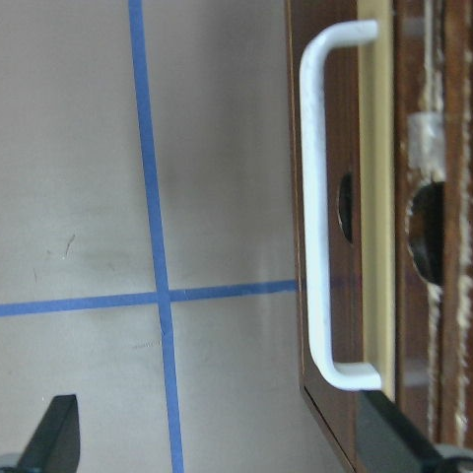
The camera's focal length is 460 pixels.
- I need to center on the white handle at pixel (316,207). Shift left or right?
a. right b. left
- a
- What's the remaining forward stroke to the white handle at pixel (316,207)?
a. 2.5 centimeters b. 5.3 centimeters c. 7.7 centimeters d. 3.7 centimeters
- b
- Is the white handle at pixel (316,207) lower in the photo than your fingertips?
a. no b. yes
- a
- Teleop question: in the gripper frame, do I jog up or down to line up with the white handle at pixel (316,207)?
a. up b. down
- a
